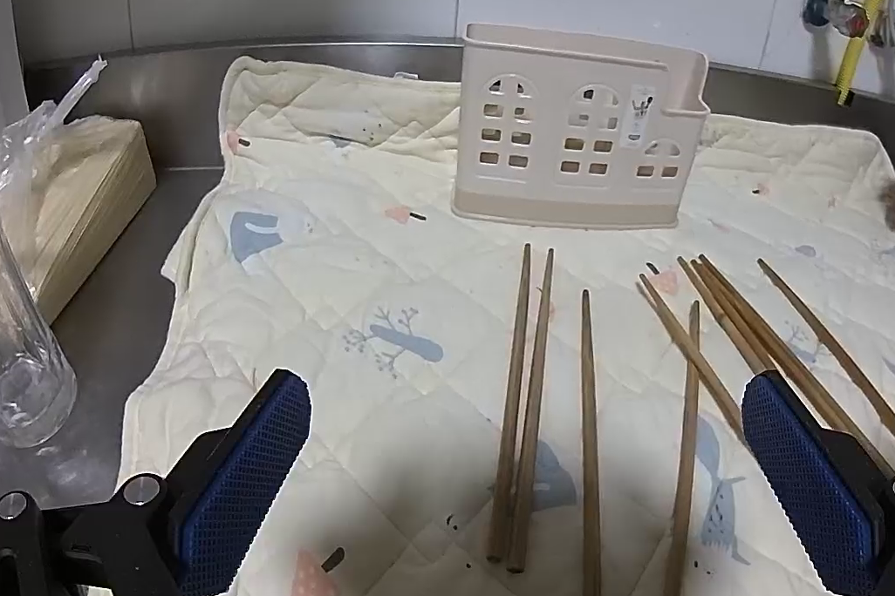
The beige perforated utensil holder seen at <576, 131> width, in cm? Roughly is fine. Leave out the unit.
19
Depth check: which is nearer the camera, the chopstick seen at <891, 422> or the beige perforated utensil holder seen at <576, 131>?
chopstick
